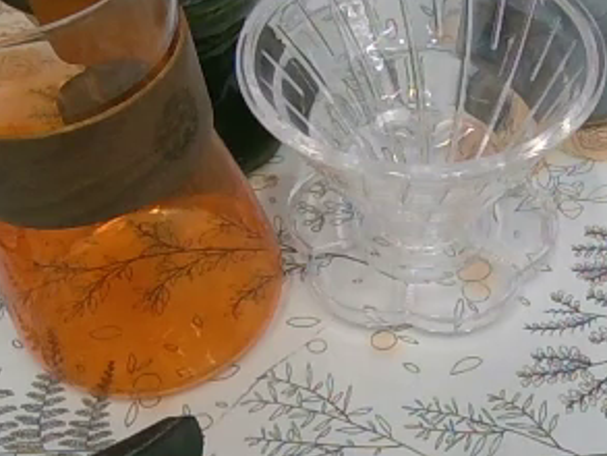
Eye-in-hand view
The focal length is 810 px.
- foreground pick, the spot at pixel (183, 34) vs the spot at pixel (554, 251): the spot at pixel (183, 34)
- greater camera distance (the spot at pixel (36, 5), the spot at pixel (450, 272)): the spot at pixel (450, 272)
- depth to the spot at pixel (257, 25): 25.4 cm
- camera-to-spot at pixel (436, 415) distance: 25.0 cm
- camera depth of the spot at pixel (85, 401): 27.0 cm
